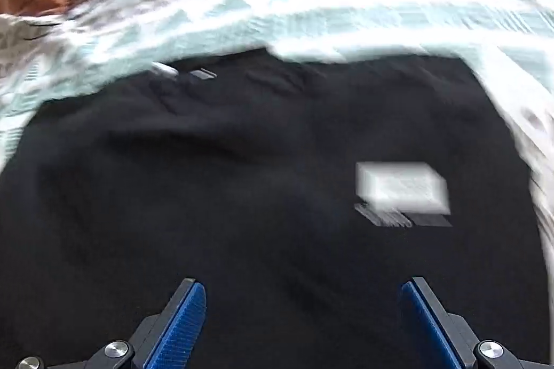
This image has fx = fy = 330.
Question: how long is the thing, the white label
I need it in cm. Tell me briefly.
Answer: I'd put the white label at 5.7 cm.

Question: Please report the distance between the lens and the white label. I need it in cm. Tell me briefly.
Answer: The depth is 19.5 cm.

